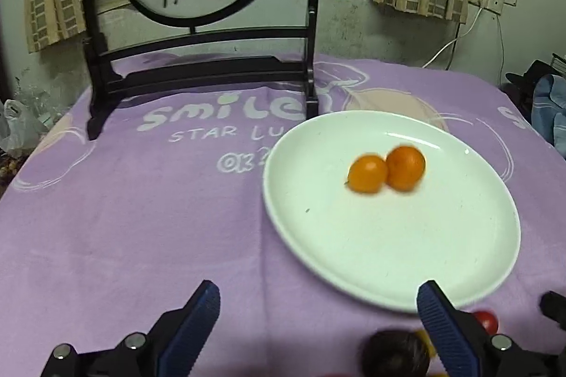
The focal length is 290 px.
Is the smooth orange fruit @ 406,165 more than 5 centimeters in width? No.
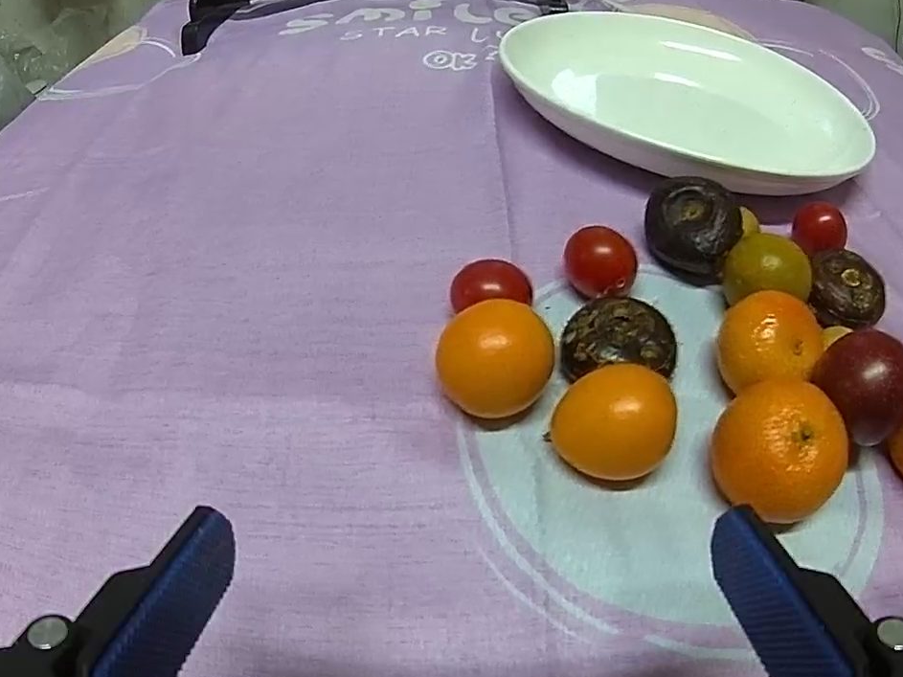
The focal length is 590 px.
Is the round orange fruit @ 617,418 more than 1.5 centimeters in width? Yes.
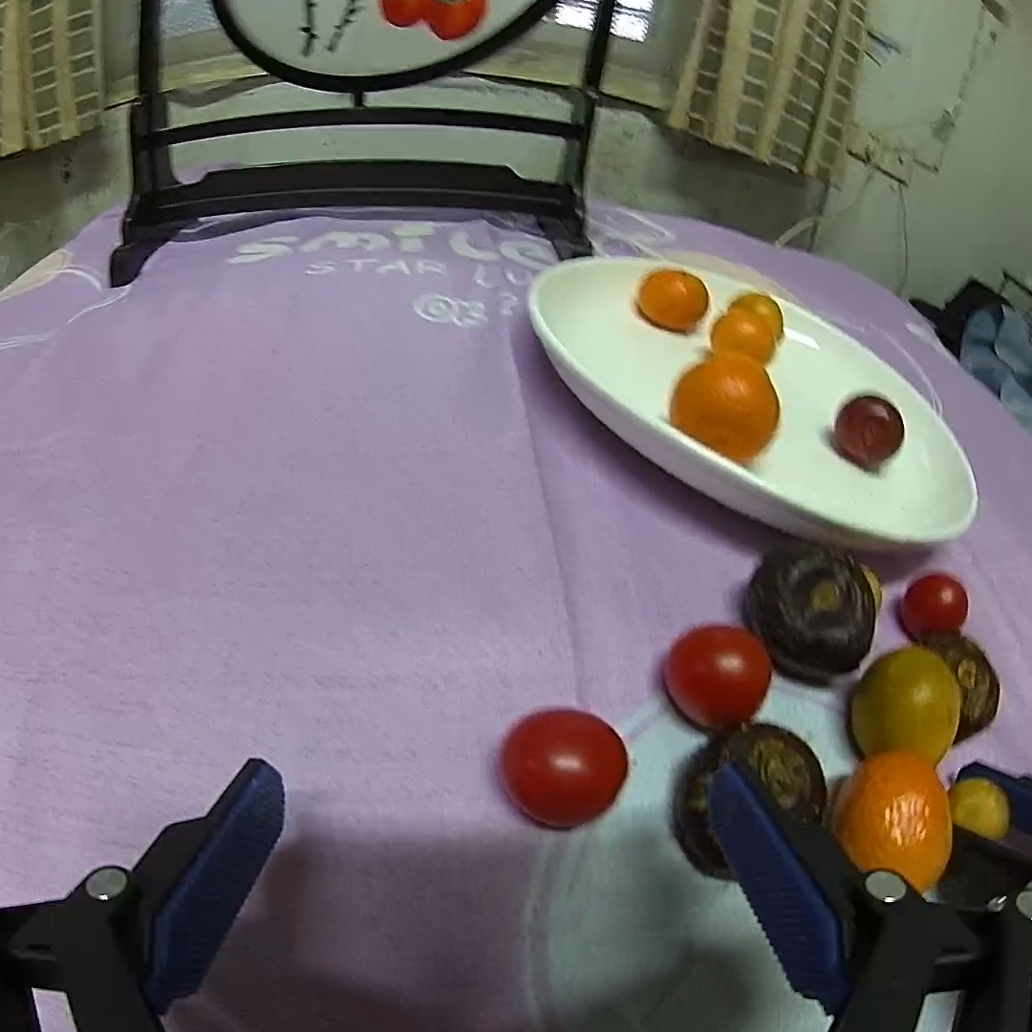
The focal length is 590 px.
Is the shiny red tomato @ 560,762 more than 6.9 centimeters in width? No.
